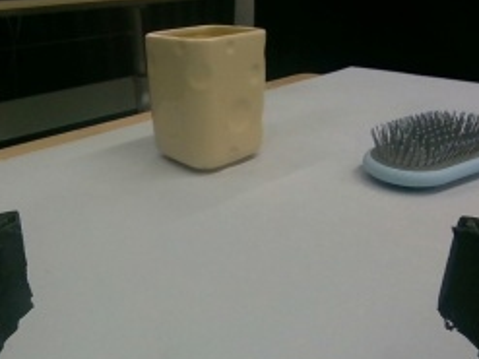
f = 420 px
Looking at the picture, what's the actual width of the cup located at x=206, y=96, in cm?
10.0cm.
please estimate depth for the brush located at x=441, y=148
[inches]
12.9in.
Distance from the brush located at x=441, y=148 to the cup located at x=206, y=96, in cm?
18.9cm.
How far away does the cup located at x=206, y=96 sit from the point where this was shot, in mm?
340mm.
